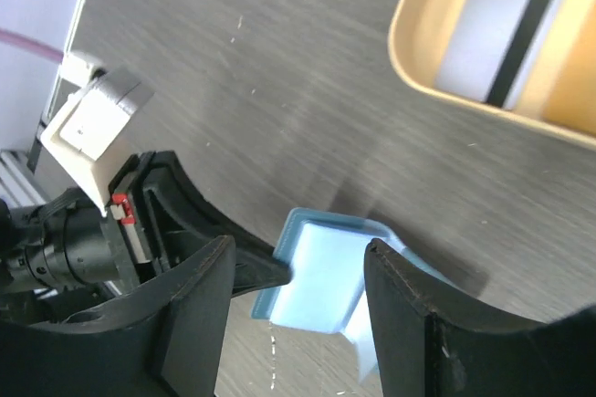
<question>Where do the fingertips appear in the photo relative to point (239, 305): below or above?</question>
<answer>above</answer>
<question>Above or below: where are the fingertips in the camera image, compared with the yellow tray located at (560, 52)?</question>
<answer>below</answer>
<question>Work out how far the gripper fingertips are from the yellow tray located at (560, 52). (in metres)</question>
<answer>0.212</answer>
